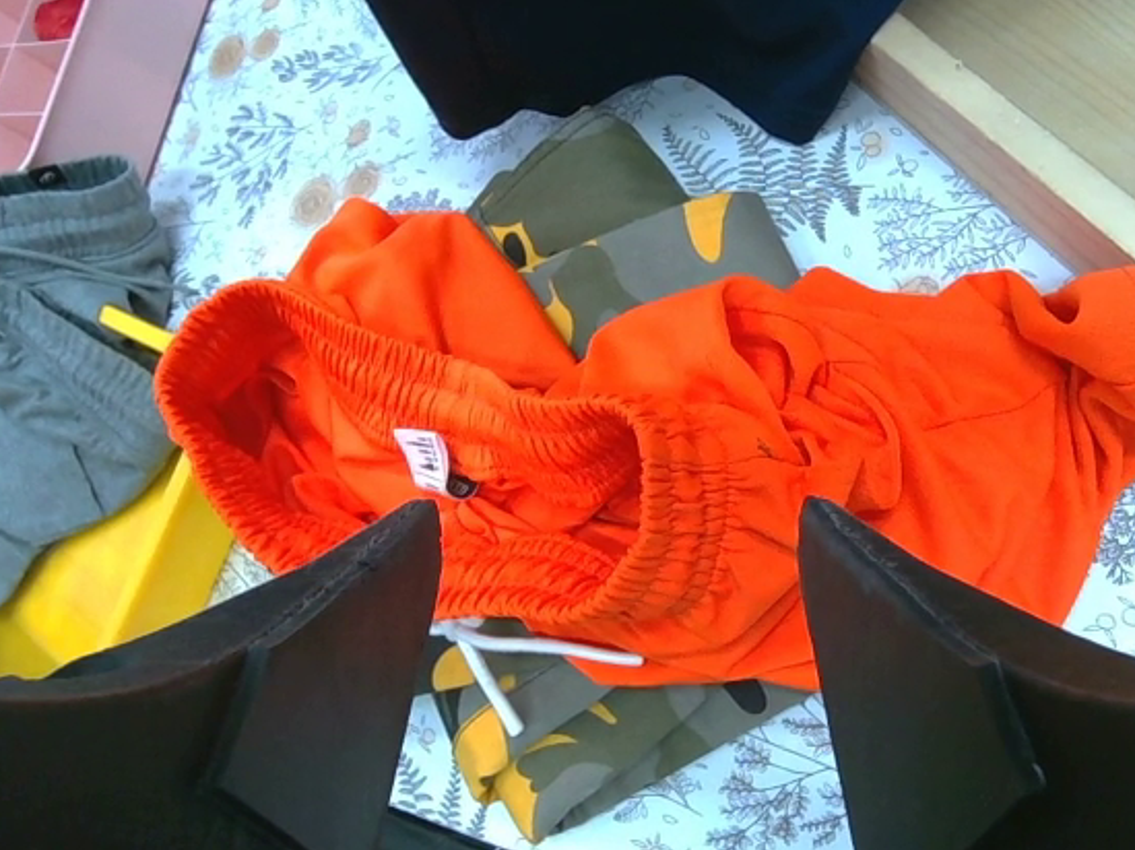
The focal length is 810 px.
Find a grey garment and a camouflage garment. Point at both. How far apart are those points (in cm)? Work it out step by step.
Grey garment: pixel (69, 444), depth ≈ 52.7 cm
Camouflage garment: pixel (591, 217), depth ≈ 39.5 cm
Offset in the image plane ≈ 36.7 cm
Depth offset = 52.7 - 39.5 = 13.2 cm
Straight-line distance = sqrt(offset in the image plane^2 + depth offset^2) = sqrt(36.7^2 + 13.2^2) = 39.0 cm
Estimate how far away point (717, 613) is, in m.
0.27
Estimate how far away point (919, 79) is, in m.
0.33
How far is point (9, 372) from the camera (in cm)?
52.5
